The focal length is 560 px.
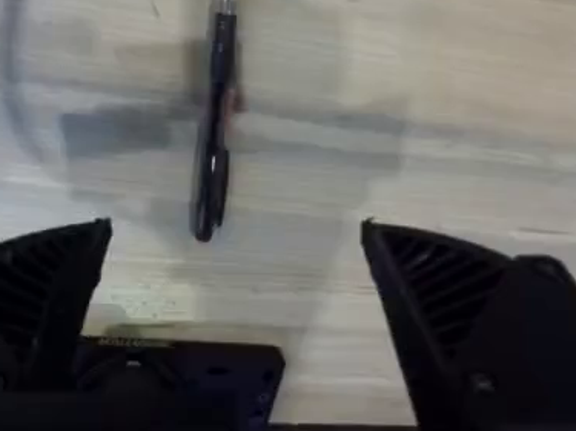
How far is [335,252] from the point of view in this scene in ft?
1.186

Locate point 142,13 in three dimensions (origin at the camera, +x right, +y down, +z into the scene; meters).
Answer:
(-0.071, -0.100, 0.265)

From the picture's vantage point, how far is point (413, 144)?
0.341 meters

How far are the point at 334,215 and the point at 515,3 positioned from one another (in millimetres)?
155

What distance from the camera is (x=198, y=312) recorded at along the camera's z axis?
355 mm

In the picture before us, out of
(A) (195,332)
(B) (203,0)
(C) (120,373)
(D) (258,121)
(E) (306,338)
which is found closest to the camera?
(B) (203,0)

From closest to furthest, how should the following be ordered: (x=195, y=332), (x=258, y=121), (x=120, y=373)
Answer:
(x=258, y=121) < (x=120, y=373) < (x=195, y=332)

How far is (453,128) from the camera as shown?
13.50 inches

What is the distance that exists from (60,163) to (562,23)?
291 millimetres

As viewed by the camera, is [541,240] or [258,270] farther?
[541,240]

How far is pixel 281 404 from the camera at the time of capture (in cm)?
41.0

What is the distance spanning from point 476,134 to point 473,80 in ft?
0.112

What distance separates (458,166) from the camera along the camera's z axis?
0.356 m

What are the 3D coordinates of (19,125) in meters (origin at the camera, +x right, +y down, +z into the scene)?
(-0.137, -0.046, 0.273)

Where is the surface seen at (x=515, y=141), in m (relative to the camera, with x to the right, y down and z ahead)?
(0.138, -0.046, 0.359)

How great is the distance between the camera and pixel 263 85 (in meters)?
0.299

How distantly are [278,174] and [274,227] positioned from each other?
0.036 meters

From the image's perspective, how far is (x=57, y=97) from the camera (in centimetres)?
27.2

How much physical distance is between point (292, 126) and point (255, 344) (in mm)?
152

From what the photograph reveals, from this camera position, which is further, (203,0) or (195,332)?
(195,332)

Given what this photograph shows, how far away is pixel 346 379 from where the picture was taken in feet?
1.364

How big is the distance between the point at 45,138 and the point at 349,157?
0.170m

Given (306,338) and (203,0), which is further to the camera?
(306,338)
